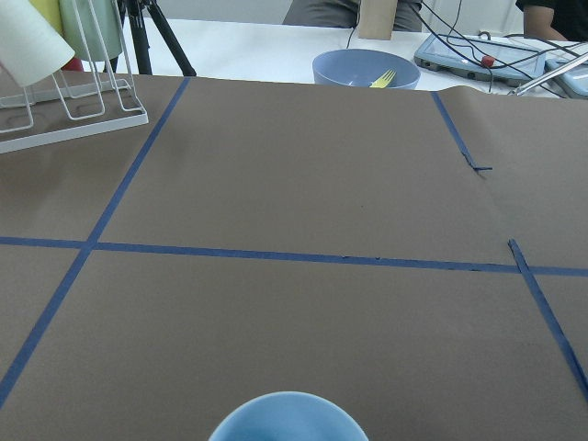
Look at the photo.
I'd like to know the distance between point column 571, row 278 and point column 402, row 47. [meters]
around 0.938 meters
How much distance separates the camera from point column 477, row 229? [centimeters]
around 43.4 centimeters
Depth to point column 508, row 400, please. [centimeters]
around 29.5 centimeters
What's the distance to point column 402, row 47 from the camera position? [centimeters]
around 115.9 centimeters
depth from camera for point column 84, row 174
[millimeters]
around 480 millimeters
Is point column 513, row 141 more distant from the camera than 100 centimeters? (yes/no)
no
